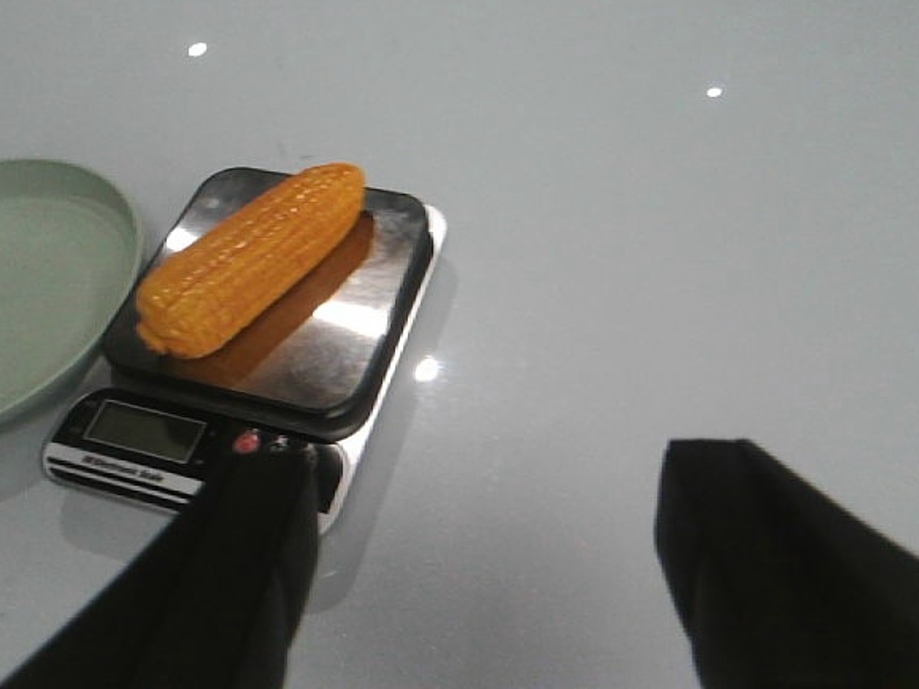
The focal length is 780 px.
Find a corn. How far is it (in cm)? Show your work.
Pixel: (213, 284)
Endpoints: (145, 342), (358, 168)
Size in pixels = sqrt((358 - 145)^2 + (342 - 168)^2) = 275 px
True size: about 13.2 cm
Distance from the camera = focal length * true size / size in pixels = 780 * 13.2 / 275 = 37.4 cm
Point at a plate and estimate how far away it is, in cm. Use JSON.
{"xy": [54, 245], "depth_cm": 46.7}
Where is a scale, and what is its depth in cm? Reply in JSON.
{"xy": [299, 383], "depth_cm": 36.3}
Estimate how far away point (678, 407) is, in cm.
38.5
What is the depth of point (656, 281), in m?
0.434
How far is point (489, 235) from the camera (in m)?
0.461
